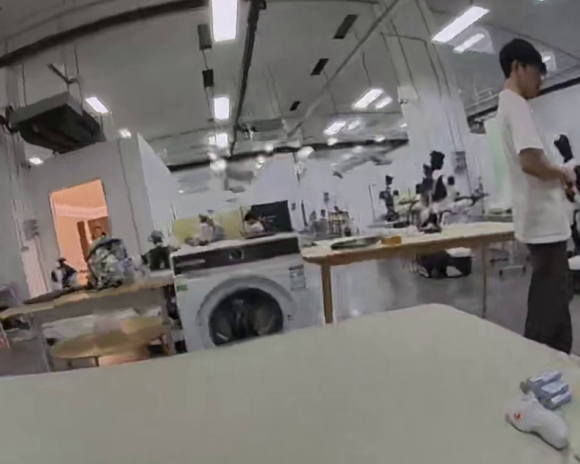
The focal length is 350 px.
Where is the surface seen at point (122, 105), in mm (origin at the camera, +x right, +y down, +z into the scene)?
(-4142, -3599, 8248)

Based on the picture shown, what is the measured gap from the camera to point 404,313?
3.738 feet

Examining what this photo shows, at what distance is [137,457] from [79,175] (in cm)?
680.8

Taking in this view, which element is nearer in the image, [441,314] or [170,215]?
[441,314]

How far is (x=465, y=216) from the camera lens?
14.210 ft

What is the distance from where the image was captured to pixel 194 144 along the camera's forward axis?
8773 mm

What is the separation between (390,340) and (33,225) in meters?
6.856

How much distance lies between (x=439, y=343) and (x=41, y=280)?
6770 millimetres

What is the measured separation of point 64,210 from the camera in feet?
19.470

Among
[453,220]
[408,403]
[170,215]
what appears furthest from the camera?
[170,215]

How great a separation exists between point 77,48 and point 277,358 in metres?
7.617

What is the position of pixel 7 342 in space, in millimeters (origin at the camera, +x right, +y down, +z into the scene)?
(-3664, 1309, 3291)

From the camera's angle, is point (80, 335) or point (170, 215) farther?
point (170, 215)

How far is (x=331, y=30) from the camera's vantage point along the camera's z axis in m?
7.828

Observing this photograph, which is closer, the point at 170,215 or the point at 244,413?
the point at 244,413

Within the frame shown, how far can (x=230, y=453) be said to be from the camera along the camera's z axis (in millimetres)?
471

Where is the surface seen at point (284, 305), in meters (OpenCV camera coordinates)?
(-0.021, 0.334, 1.585)

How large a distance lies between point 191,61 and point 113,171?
3889 mm

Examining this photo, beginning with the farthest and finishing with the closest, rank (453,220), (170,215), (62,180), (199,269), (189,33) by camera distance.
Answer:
1. (170,215)
2. (189,33)
3. (62,180)
4. (453,220)
5. (199,269)

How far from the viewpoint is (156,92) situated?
27.543 ft

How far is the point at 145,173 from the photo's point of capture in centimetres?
628.8

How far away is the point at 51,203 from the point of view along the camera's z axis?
226.30 inches

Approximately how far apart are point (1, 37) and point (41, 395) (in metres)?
6.392
